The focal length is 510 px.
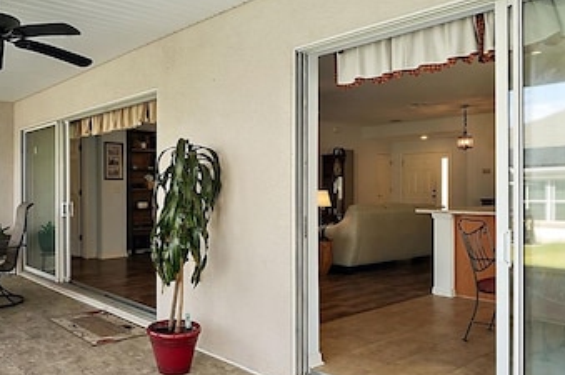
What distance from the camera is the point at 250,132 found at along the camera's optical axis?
3.56 meters

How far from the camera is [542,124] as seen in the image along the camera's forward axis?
2.47 meters

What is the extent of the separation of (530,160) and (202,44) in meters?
2.47

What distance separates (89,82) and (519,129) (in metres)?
4.31

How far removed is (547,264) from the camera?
2463mm

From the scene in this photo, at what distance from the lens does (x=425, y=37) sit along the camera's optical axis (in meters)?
3.13

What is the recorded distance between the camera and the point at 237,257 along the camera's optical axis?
3.66 m

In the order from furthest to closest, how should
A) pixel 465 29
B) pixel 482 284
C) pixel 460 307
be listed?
pixel 460 307, pixel 482 284, pixel 465 29

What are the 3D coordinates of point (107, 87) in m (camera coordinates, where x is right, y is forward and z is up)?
(-1.82, 5.00, 1.03)

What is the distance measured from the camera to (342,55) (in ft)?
11.6

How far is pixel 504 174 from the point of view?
100 inches

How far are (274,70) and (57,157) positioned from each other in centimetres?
404

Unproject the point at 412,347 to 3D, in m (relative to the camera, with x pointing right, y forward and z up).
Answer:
(0.96, 4.12, -1.23)

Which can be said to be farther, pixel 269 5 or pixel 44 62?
pixel 44 62

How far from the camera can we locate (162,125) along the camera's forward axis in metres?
4.29

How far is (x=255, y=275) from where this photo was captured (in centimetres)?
353

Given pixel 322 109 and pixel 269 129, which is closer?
pixel 269 129

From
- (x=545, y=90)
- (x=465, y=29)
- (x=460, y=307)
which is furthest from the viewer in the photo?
(x=460, y=307)

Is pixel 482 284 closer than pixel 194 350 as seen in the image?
No

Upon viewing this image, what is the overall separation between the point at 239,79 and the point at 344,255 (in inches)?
165

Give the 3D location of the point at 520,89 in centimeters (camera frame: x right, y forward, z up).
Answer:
(105, 250, 44)

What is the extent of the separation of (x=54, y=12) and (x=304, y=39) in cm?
190

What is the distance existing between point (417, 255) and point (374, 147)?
4.07 meters
